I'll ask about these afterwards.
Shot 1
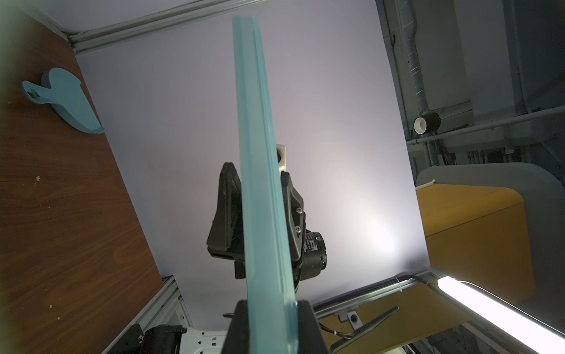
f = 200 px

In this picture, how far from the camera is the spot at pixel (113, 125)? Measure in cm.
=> 60.6 centimeters.
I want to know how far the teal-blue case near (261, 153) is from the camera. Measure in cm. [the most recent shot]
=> 10.0 centimeters.
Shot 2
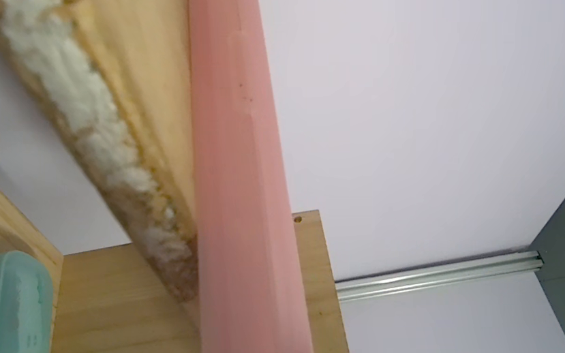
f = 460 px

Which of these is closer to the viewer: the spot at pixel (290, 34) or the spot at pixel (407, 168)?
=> The spot at pixel (290, 34).
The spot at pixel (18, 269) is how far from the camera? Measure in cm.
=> 36.1 centimeters.
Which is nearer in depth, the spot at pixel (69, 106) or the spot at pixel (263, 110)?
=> The spot at pixel (69, 106).
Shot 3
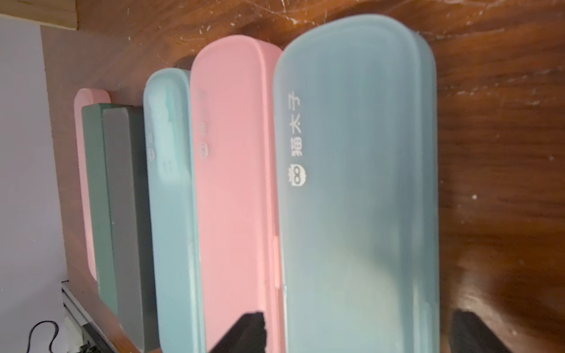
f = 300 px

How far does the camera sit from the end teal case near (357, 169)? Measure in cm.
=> 11.3 centimeters.
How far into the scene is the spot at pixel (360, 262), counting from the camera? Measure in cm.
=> 11.6 centimeters.
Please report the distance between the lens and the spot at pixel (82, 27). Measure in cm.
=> 45.4 centimeters.
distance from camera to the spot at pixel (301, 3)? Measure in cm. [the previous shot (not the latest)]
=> 43.6 centimeters.
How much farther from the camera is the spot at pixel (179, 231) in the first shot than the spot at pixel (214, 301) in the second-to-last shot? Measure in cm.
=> 56.7 centimeters.
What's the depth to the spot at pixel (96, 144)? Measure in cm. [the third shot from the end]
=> 54.0 centimeters.
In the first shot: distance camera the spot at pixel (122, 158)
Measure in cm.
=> 61.6 centimeters.
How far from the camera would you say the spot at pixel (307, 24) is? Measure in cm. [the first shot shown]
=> 63.2 centimeters.
